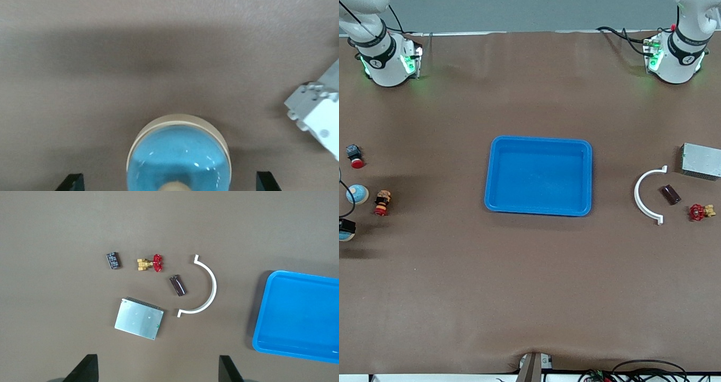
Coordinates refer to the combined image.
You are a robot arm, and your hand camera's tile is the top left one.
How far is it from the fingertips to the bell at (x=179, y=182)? The bell at (x=179, y=182) is 20 millimeters away.
